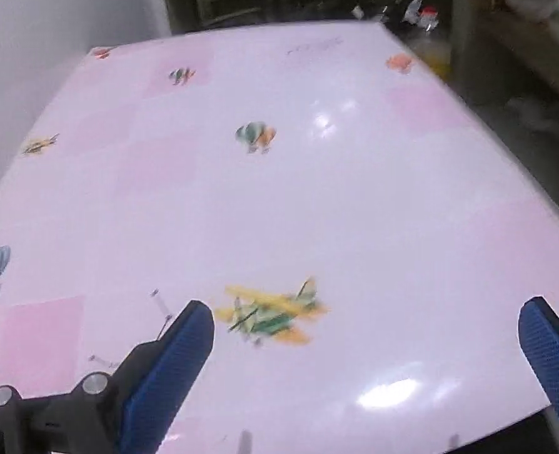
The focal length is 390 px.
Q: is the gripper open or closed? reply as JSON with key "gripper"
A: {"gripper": "open"}
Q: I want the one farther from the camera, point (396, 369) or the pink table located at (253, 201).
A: The pink table located at (253, 201) is the farther one.
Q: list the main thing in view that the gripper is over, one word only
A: Table
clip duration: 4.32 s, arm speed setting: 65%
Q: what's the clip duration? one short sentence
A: The clip duration is 4.32 s.
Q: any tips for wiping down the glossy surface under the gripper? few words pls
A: Wipe gently, avoid scratching it
